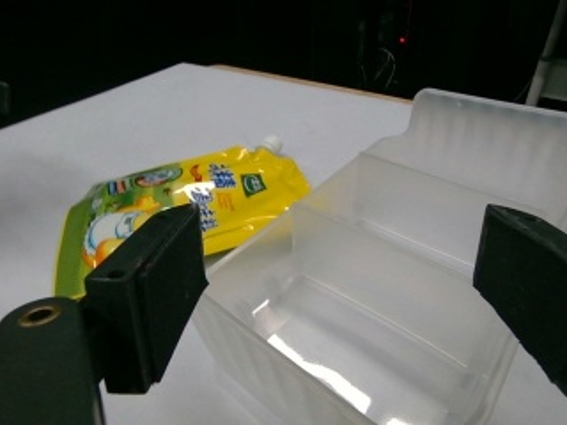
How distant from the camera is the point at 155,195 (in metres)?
0.316

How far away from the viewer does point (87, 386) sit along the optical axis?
5.1 cm

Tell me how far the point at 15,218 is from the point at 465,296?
388 millimetres

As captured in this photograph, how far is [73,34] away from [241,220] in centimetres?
90.0

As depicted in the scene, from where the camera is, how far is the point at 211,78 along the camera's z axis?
63.0 centimetres

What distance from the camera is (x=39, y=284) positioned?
0.299 metres

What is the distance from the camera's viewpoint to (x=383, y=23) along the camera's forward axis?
1.941 m

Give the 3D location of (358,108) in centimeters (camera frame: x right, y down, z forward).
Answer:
(9.7, -13.2, 48.7)

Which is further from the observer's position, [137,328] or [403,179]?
[403,179]

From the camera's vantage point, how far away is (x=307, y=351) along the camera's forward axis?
0.222 m

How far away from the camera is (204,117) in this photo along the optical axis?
512 millimetres

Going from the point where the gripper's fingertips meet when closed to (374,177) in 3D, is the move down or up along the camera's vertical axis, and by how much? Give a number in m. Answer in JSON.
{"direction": "up", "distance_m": 0.032}

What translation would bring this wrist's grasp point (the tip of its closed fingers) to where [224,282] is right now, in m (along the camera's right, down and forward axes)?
(-0.048, 0.032, 0.105)

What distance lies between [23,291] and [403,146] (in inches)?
12.21

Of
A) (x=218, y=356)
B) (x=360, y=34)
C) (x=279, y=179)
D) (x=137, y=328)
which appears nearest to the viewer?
(x=137, y=328)

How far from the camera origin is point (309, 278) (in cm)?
26.4

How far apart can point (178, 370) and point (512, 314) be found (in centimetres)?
19.4

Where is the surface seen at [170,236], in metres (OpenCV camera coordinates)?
(-0.024, 0.005, 0.084)

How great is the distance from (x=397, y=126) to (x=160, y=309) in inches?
16.27

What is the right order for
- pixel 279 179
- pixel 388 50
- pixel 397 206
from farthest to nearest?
pixel 388 50 > pixel 279 179 > pixel 397 206

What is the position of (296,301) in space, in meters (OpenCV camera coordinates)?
(0.009, 0.058, 0.250)

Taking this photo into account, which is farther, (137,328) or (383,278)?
(383,278)

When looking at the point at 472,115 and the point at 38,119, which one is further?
the point at 38,119

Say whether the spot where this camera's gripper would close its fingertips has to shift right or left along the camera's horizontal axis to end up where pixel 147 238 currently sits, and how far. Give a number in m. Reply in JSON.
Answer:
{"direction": "left", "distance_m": 0.044}

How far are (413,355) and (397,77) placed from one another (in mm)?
2023

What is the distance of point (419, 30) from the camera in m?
1.904

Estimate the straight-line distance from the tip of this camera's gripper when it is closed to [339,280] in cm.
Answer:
14.0
